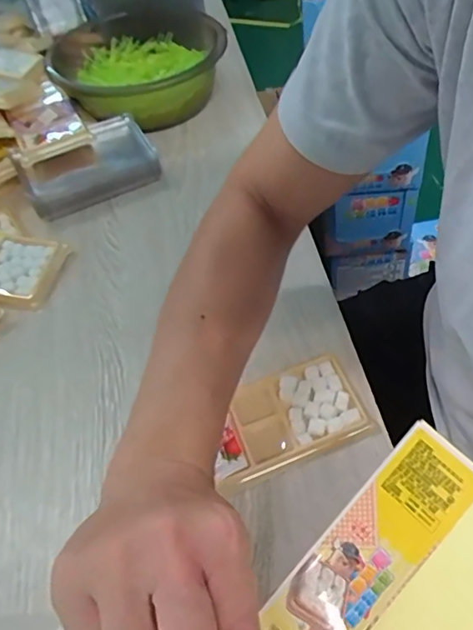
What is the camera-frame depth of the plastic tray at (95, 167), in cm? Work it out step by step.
Edge pixels: (25, 191), (151, 143)
True span parallel to the image plane ≈ 15.0 cm
Span in pixels = √((151 - 25)² + (191 - 143)²) = 135 px
Focal length ≈ 510 px
Depth = focal length × true span / span in pixels = 510 × 15.0 / 135 = 56.7 cm
